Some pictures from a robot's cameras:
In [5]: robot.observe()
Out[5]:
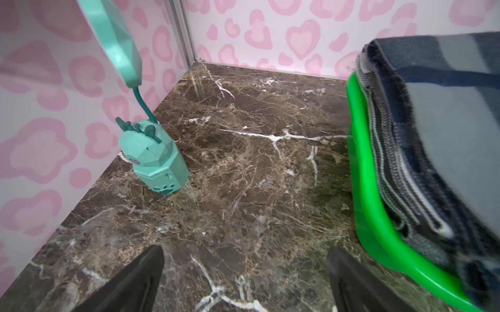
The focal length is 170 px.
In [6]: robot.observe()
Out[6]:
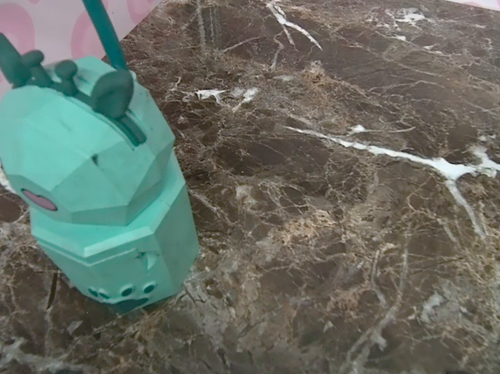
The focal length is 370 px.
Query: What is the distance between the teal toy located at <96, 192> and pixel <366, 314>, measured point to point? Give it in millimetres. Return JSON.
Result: {"answer_mm": 128}
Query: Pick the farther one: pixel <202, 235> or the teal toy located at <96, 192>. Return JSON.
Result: {"answer": "pixel <202, 235>"}
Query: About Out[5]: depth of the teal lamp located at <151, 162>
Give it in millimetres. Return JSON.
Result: {"answer_mm": 205}
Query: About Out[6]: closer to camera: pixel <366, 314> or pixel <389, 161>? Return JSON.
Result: {"answer": "pixel <366, 314>"}
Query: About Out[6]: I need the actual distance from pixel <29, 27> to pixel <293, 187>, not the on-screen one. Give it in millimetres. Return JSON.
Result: {"answer_mm": 238}
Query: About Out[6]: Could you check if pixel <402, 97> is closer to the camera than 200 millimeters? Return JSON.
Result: {"answer": false}
